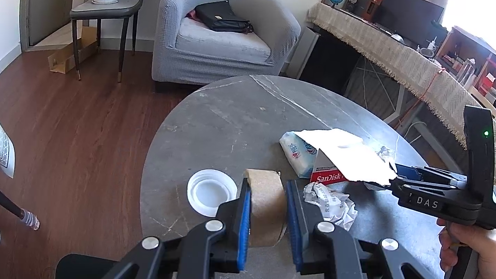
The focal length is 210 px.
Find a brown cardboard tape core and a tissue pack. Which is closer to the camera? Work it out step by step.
Brown cardboard tape core: at (265, 207), depth ≈ 10.7 cm
Tissue pack: at (298, 152), depth ≈ 22.1 cm
Comparison: 10.7 < 22.1
Answer: brown cardboard tape core
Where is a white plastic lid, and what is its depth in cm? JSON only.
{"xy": [211, 191], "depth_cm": 16.3}
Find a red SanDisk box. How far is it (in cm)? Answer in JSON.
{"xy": [328, 177], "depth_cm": 18.9}
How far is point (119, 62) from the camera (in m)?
0.937
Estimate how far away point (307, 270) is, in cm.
6.6
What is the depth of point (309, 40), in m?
1.486
